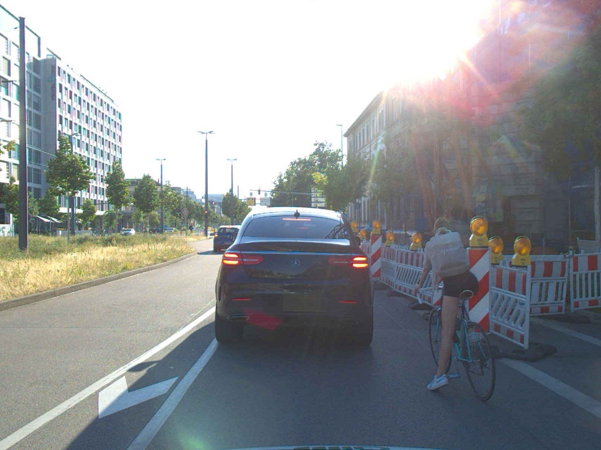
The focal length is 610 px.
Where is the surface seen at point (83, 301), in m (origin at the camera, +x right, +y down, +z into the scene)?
(-4.18, 1.40, 11.77)

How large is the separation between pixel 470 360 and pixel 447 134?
11051mm

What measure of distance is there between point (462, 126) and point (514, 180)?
251 cm

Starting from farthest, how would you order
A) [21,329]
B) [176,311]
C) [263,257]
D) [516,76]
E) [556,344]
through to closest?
[516,76]
[176,311]
[21,329]
[556,344]
[263,257]

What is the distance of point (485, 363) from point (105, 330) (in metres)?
5.39

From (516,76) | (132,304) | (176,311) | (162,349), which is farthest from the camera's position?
(516,76)

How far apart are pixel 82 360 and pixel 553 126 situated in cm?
944

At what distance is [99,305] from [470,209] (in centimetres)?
907

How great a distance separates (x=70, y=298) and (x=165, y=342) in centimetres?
507

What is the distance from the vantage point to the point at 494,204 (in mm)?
15081

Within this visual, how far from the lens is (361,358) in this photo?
714 cm

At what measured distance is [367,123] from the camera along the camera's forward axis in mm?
60585

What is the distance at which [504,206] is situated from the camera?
1673 cm

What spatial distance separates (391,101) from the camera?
162 ft

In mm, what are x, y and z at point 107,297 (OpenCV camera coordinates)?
(-3924, 1406, 12406)

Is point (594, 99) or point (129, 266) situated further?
point (129, 266)

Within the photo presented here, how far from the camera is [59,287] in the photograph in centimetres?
1292

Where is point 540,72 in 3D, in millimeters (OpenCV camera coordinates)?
(4695, -2847, 11788)

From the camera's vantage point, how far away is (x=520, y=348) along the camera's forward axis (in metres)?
7.33

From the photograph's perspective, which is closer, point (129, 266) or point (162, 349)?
point (162, 349)

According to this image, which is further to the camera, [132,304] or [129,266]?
[129,266]

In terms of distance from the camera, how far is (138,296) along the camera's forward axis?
12.7 metres

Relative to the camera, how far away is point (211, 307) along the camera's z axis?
1102cm
